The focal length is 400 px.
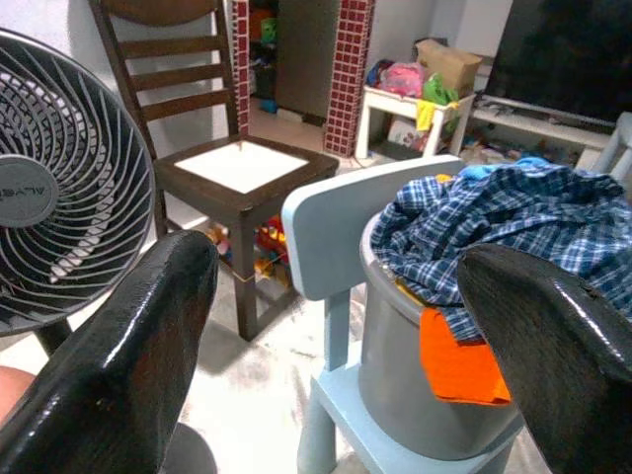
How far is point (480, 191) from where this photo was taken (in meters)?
0.41

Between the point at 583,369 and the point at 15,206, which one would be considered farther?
the point at 15,206

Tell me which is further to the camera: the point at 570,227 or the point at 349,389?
the point at 349,389

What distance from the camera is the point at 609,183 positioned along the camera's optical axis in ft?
1.40

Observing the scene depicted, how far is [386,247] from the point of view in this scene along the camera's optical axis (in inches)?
18.96

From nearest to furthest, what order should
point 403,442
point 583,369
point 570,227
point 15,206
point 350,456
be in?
point 583,369
point 15,206
point 570,227
point 403,442
point 350,456

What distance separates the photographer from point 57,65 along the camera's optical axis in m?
0.35

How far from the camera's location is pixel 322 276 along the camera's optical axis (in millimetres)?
610

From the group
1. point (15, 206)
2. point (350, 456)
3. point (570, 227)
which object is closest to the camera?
point (15, 206)

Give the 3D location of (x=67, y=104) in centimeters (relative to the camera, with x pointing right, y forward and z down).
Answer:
(-22.5, 36.2, -12.0)

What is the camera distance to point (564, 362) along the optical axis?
68 millimetres

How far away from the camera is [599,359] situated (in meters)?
0.06

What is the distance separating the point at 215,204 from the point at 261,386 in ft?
1.54

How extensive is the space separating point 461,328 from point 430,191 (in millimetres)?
152

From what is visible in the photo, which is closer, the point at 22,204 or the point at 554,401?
the point at 554,401

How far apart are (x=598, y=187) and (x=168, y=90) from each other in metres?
1.11

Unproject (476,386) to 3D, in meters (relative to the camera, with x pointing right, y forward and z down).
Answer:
(0.149, 0.382, 0.141)

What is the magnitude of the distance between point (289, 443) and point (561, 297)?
3.151ft

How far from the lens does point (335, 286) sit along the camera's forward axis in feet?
2.08

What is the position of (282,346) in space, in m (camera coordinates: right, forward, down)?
(-0.101, 1.133, 0.304)

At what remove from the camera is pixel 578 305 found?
0.07 m

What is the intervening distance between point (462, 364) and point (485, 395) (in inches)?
1.28

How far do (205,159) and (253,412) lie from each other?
0.67 meters
